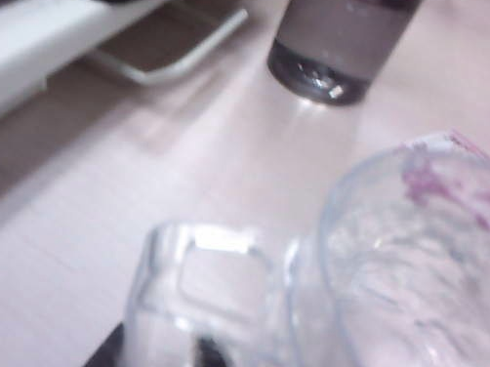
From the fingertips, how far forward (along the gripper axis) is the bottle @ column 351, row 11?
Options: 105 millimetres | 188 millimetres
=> 188 millimetres
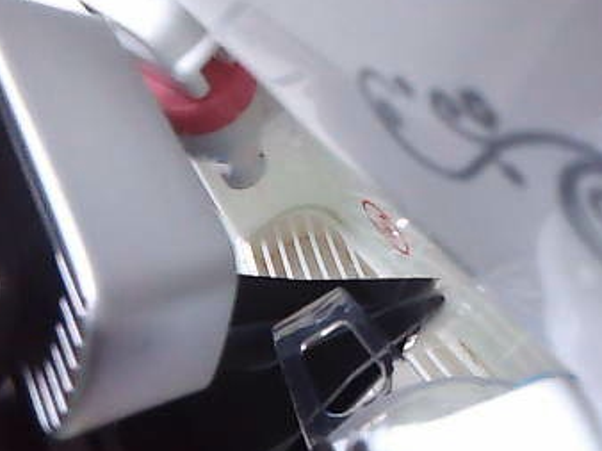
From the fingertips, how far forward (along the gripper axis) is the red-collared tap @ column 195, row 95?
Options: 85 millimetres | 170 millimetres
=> 85 millimetres
